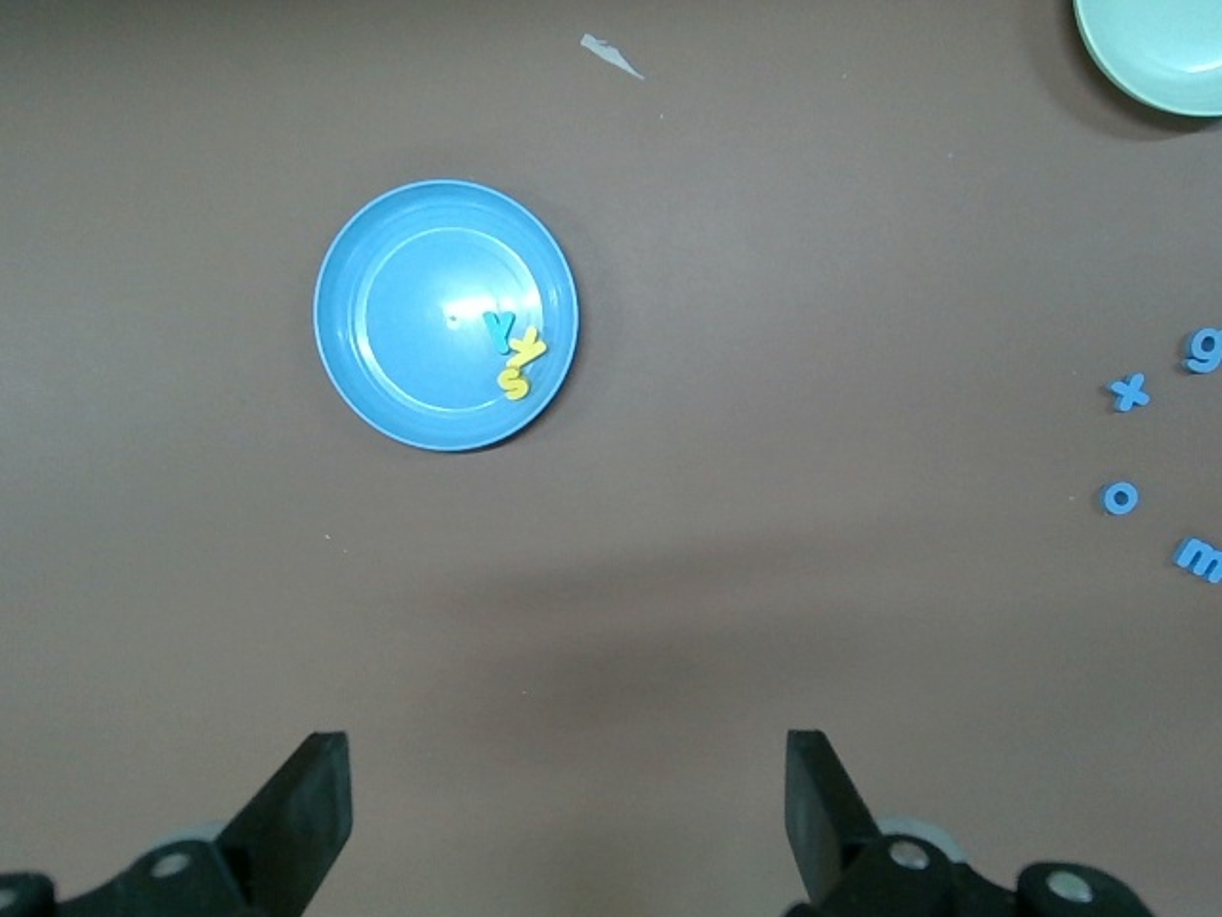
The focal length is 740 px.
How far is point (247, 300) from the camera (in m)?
0.577
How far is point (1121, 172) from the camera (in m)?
0.542
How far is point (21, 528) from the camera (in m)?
0.604
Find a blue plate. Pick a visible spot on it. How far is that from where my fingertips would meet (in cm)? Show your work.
Where the fingertips would meet: at (570, 746), depth ≈ 16.4 cm
Blue plate: at (443, 266), depth ≈ 56.1 cm
Ahead = object depth − fingertip depth = 56.1 − 16.4 = 39.7 cm
Right of the fingertips ≈ -12.1 cm
Down from the fingertips ≈ -21.5 cm
Distance = √(ahead² + right² + down²) = √(39.7² + (-12.1)² + (-21.5)²) = 46.7 cm
